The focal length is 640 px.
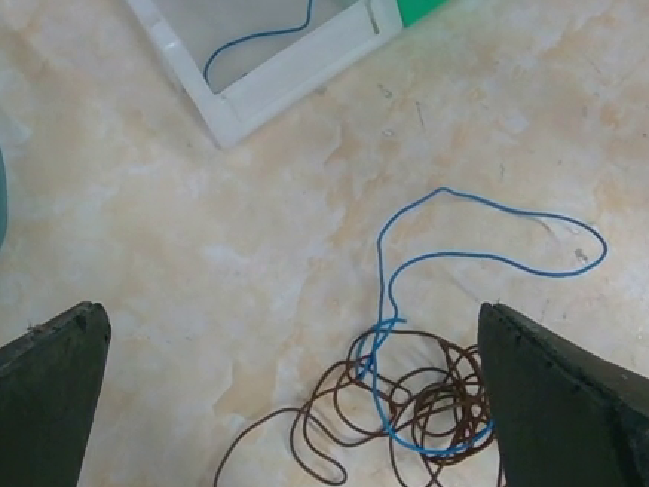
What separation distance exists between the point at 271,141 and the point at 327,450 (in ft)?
0.58

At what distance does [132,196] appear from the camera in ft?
1.20

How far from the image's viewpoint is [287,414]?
0.35 meters

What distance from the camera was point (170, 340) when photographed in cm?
35.3

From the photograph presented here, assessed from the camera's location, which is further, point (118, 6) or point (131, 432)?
point (118, 6)

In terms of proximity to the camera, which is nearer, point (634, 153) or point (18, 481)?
point (18, 481)

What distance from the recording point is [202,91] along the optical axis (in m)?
0.32

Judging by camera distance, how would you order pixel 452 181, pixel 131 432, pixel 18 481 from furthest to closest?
pixel 452 181, pixel 131 432, pixel 18 481

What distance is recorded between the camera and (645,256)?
1.211 ft

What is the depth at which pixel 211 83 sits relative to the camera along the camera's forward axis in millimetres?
371

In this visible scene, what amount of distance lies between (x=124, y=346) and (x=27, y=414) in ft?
0.84

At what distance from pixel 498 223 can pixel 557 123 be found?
0.07m

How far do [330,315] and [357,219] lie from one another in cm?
5.7

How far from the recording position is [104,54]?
37.7 cm

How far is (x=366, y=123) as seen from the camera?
0.38 meters

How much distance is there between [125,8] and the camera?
38.1 centimetres

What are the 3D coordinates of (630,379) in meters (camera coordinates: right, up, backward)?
(0.047, -0.021, -0.102)

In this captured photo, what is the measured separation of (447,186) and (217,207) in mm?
132

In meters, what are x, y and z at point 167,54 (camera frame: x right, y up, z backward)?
(-0.075, 0.090, -0.299)

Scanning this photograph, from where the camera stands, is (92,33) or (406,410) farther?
(92,33)

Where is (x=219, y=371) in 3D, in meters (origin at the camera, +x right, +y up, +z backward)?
(-0.059, -0.071, -0.351)

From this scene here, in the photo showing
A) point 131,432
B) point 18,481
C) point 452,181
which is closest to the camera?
point 18,481

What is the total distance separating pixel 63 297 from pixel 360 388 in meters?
0.17
